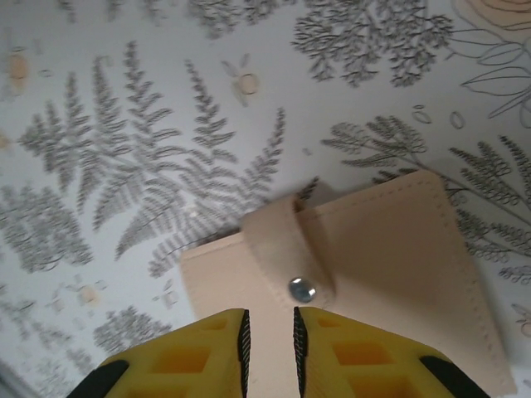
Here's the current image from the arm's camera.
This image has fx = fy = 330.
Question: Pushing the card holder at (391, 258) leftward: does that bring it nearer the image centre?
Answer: yes

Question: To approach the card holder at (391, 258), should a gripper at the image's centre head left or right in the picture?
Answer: right

